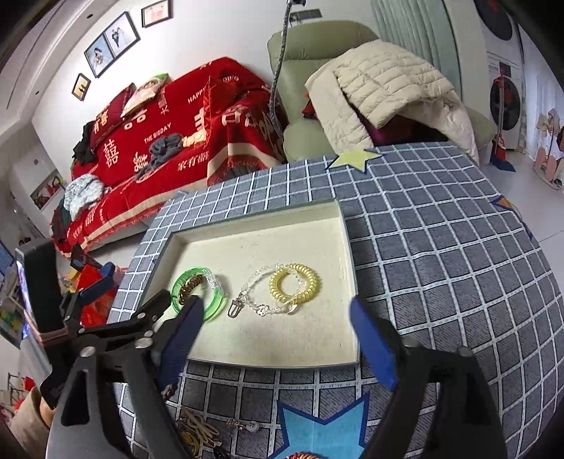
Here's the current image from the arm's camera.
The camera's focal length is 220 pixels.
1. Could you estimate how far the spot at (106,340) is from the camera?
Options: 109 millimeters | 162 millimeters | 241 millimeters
109 millimeters
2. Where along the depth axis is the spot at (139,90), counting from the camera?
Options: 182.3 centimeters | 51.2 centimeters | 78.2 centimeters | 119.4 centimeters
119.4 centimeters
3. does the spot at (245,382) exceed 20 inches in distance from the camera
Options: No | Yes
No
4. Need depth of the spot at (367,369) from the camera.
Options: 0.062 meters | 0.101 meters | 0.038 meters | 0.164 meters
0.164 meters
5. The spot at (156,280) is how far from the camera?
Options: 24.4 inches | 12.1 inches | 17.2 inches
12.1 inches
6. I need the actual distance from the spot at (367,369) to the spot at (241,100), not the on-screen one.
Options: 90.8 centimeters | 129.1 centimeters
129.1 centimeters
